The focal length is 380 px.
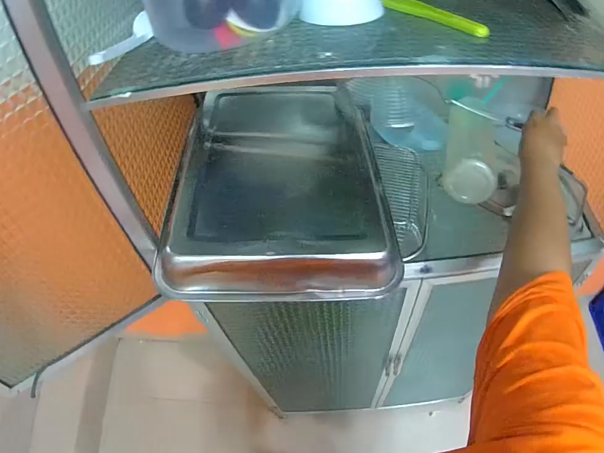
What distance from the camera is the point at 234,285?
0.40 metres

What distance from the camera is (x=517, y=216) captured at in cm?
39.5

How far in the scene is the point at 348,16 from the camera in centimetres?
33.3

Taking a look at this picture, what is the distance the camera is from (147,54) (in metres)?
0.34

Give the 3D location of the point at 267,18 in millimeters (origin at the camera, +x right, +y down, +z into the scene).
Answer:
(-31, -190, 307)

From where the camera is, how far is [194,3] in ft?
0.95

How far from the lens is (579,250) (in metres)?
0.50

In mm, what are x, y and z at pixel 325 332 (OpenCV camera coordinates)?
(71, 318, 1094)

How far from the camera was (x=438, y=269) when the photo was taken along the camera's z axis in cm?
49.8

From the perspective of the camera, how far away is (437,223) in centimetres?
54.6

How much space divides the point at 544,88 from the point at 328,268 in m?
0.60

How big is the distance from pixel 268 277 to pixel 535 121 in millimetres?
427

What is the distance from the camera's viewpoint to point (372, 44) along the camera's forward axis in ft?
0.97

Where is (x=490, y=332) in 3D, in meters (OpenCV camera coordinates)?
(0.174, 0.101, 0.308)
